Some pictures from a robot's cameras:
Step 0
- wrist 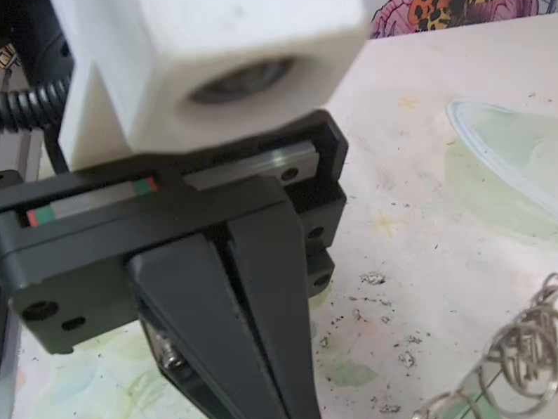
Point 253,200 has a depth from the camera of 131 mm.
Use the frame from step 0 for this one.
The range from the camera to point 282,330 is 121 mm.
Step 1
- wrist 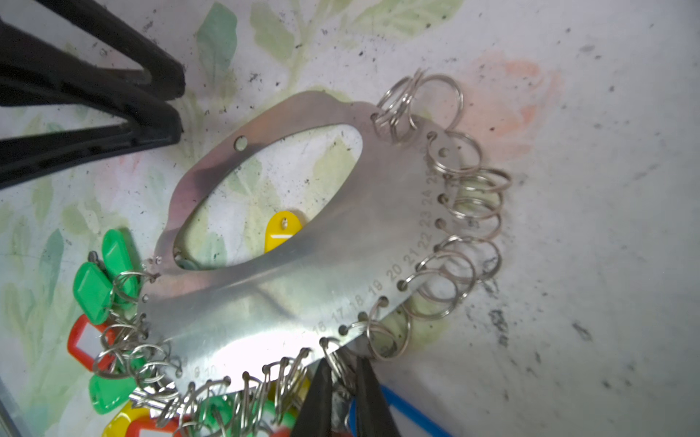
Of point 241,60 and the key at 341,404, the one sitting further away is point 241,60.
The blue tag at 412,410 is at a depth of 100 mm.
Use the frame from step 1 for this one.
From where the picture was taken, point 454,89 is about 111 mm away.
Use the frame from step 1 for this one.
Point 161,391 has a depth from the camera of 120 mm.
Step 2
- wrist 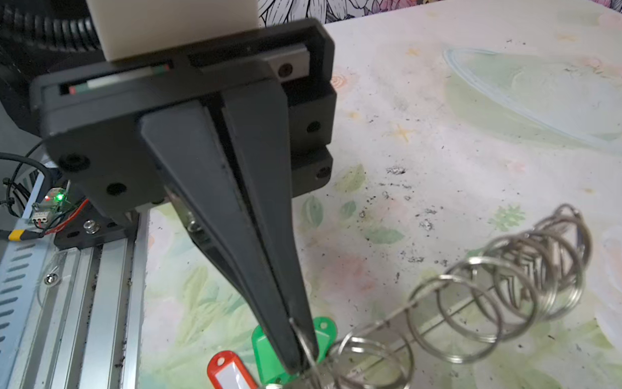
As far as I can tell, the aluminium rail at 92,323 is 258 mm from the camera.
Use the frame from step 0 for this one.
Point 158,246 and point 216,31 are 72 mm apart.
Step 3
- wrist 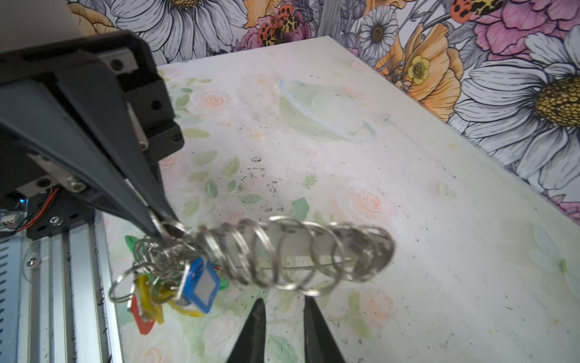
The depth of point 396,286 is 284 mm.
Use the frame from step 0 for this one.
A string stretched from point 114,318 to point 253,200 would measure 57 mm.
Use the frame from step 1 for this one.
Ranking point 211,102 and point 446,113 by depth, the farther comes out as point 211,102.
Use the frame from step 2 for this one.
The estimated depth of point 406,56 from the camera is 504 mm.
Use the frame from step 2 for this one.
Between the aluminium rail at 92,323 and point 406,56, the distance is 482 mm.
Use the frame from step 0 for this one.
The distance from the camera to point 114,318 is 148 mm.
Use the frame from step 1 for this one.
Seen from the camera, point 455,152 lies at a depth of 104 mm.
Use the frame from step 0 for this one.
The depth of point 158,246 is 123 mm.
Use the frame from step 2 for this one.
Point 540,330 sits 222 mm from the camera.
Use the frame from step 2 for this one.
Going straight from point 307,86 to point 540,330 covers 218 mm.
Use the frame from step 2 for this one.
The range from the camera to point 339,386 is 92 mm.
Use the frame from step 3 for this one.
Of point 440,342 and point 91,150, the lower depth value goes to point 91,150.
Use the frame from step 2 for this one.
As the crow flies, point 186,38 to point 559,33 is 589 mm.
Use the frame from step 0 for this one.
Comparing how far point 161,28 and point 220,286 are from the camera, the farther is point 220,286.
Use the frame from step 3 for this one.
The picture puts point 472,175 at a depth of 414 mm.
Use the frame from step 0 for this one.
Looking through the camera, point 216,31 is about 61 mm away.
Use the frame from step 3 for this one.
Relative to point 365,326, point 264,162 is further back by 122 mm.
